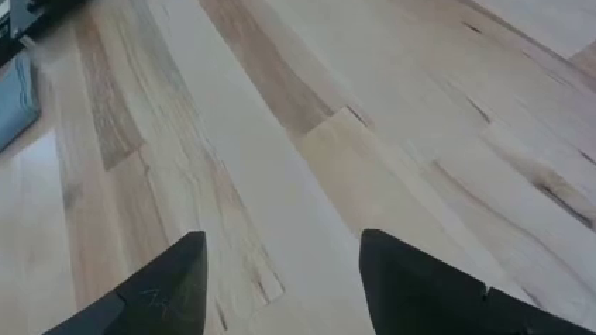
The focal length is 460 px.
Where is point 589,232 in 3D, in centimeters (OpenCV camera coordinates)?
(11.5, 2.6, 19.7)

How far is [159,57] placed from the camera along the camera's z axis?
1.254ft

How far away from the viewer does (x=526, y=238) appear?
0.670ft

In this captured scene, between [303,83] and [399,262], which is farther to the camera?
[303,83]

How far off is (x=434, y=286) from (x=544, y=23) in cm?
22.5

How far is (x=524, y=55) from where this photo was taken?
0.814ft

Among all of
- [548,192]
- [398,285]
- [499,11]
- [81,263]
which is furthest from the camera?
[81,263]

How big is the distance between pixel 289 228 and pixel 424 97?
0.102m

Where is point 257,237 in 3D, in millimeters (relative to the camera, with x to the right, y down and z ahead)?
(-23, 39, 255)

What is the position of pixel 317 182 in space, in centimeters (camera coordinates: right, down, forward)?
(1.0, 0.8, 25.8)

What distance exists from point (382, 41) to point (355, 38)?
1.9 centimetres

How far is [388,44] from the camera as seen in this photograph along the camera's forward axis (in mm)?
288

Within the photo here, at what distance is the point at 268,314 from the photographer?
23.0 cm

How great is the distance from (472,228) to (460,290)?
148 mm

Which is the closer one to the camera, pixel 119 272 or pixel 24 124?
pixel 119 272

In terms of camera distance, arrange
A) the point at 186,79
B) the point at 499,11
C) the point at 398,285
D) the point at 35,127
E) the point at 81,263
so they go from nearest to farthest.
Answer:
the point at 398,285 < the point at 499,11 < the point at 81,263 < the point at 186,79 < the point at 35,127

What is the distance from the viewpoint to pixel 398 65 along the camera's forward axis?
10.89 inches

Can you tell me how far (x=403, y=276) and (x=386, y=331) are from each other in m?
0.016

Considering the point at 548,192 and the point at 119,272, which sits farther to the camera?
the point at 119,272

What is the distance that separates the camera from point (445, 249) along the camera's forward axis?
214mm

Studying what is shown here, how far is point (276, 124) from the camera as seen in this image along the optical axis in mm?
291

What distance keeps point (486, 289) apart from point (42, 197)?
36.5cm

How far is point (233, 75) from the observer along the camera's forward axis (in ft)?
1.088
